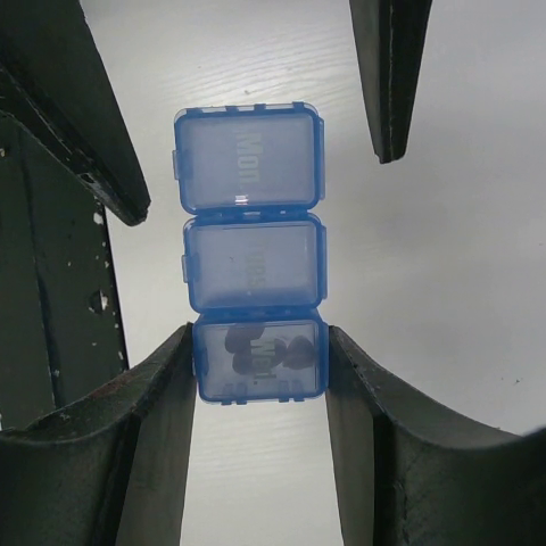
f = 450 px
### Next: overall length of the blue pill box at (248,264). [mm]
close to 40 millimetres

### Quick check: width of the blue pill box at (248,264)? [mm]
I'd put it at 28 millimetres.

